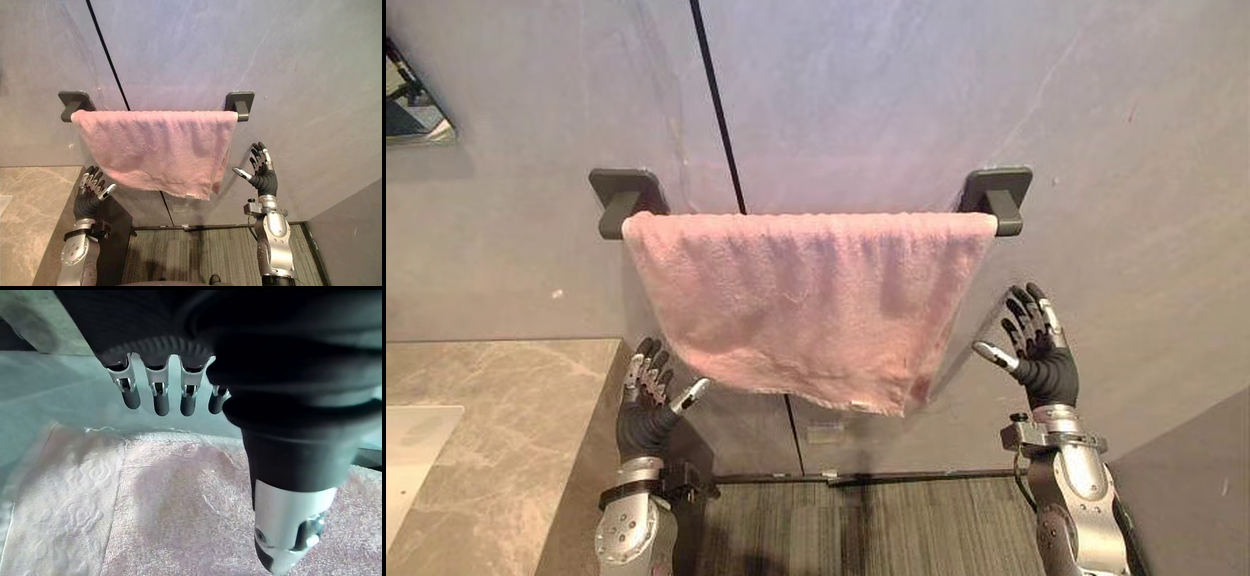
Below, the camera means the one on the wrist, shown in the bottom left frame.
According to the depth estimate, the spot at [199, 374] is 142 mm from the camera.
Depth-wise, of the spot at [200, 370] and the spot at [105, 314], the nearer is the spot at [105, 314].
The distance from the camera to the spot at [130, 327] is 63 mm.
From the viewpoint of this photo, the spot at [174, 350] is 76 mm away.
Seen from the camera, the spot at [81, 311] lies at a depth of 62 mm.
